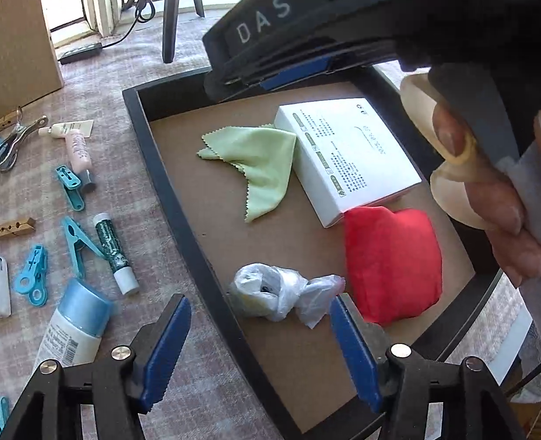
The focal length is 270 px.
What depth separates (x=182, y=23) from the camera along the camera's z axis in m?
0.326

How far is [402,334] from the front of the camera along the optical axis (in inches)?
8.73

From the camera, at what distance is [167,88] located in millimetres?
218

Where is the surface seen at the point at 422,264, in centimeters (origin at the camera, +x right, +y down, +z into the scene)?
(13.2, 3.8, 20.5)

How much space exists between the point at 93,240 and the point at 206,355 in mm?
132

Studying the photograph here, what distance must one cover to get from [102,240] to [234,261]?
0.108 meters

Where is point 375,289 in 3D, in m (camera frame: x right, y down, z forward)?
(0.081, 0.052, 0.190)

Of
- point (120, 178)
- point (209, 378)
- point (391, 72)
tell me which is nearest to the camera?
point (209, 378)

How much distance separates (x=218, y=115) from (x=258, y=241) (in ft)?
0.459

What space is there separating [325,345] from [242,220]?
0.127 metres

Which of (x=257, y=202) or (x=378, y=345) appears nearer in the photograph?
(x=378, y=345)

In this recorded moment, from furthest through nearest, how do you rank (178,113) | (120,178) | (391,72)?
1. (391,72)
2. (178,113)
3. (120,178)

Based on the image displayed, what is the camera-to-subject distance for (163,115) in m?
0.243

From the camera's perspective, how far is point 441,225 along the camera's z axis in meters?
0.286

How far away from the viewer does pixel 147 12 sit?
0.999ft

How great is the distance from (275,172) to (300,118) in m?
0.058

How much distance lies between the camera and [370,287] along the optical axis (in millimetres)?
191

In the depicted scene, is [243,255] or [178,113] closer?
[243,255]

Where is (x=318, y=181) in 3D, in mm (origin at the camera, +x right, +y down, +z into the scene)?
(41, -33, 224)

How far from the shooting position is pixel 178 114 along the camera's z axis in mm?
253

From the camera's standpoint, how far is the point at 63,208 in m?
0.191

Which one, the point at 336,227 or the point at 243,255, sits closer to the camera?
the point at 243,255

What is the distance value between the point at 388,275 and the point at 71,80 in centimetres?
41.7
